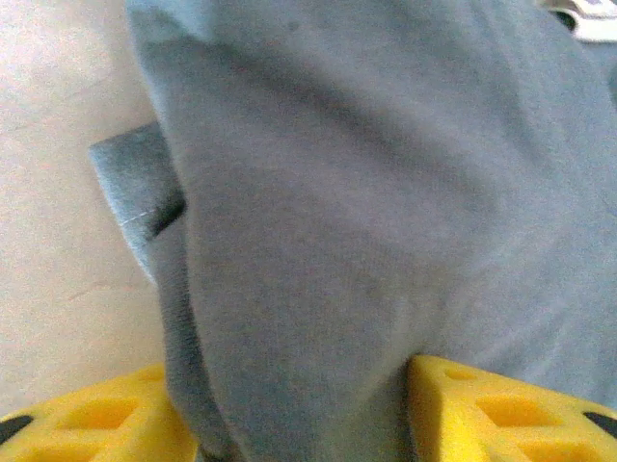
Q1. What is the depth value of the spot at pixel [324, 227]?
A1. 8.2 cm

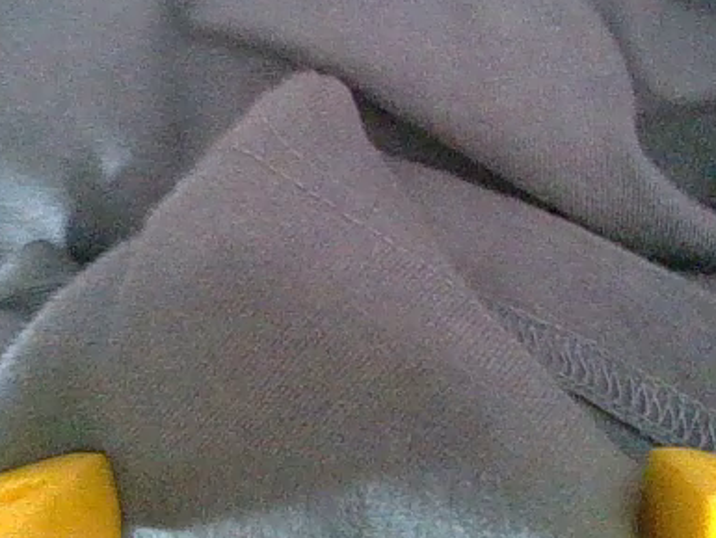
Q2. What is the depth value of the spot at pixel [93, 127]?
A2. 10.9 cm

